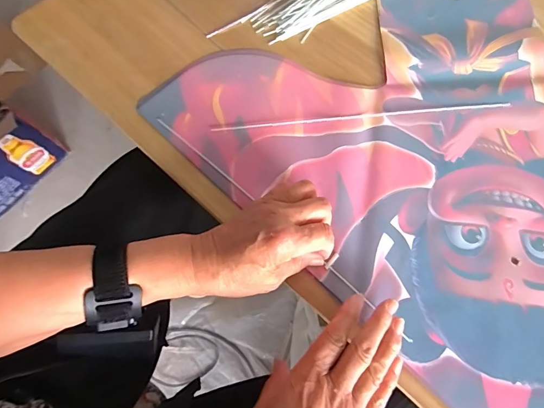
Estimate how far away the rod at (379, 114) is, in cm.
40.1
